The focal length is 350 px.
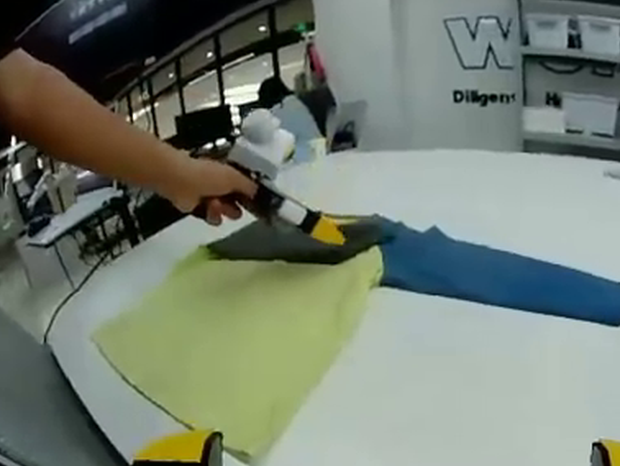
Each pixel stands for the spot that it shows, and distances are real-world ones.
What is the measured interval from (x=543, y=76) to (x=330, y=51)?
1710mm

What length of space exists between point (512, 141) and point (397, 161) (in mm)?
1875

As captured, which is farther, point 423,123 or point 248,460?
point 423,123

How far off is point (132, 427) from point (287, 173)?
3.205 ft

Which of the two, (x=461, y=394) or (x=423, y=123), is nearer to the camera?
(x=461, y=394)

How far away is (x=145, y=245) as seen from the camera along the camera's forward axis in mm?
777

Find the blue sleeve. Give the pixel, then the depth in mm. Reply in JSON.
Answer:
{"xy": [522, 278], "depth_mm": 323}

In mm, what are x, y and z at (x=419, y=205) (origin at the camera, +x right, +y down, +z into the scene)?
(197, -52, 612)

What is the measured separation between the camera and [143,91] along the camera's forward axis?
5.497m

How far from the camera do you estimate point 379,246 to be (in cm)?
46.0

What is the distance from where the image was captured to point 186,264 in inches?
22.07

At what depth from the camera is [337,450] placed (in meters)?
0.199

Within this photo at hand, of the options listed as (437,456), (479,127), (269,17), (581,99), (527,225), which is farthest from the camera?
(269,17)

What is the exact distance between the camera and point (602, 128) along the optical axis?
158.6 cm

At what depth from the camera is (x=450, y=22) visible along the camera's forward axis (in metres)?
2.244

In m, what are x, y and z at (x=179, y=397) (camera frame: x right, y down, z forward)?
(-0.130, 0.143, 0.282)

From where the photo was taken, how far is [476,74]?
2.299m

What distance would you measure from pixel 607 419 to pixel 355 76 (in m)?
2.872
